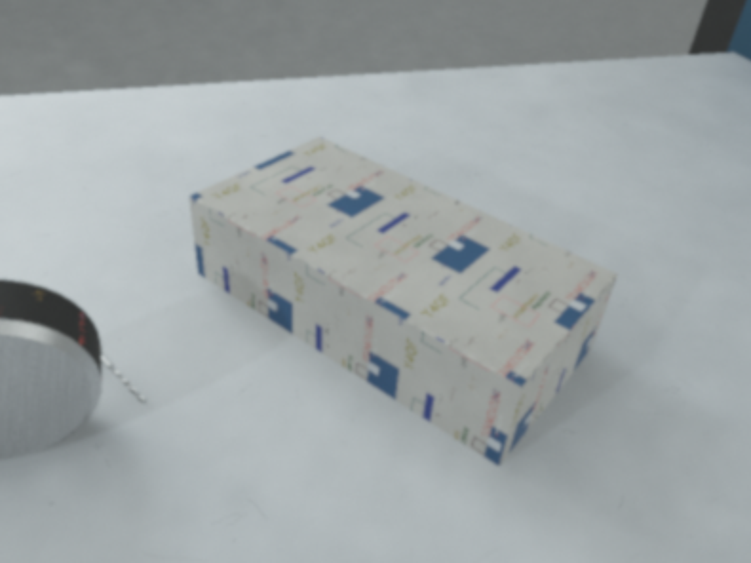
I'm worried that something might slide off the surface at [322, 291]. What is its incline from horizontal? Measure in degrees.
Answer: Approximately 90°.
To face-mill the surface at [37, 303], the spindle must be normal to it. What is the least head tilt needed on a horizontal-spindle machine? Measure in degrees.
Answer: Approximately 56°.
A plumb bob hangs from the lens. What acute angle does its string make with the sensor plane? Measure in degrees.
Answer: Approximately 39°.
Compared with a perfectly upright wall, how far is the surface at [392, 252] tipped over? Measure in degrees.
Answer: Approximately 90°.
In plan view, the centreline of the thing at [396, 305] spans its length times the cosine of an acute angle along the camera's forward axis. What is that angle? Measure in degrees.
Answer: Approximately 54°.
